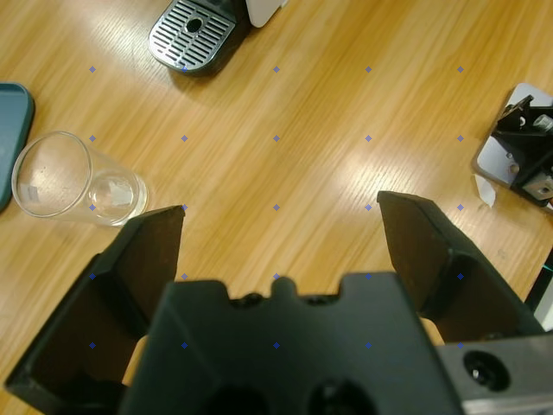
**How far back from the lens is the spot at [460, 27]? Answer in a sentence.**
The depth is 0.282 metres.

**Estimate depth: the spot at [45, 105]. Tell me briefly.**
Maybe 0.306 metres.

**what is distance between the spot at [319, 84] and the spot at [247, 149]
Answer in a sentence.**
I'd say 0.108 metres.

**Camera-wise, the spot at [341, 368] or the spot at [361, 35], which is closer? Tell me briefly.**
The spot at [341, 368], it seems.

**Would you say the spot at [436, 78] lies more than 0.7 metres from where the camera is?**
no

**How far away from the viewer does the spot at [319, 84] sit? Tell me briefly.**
Depth: 0.285 metres.

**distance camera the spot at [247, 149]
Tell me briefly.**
0.282 metres from the camera.

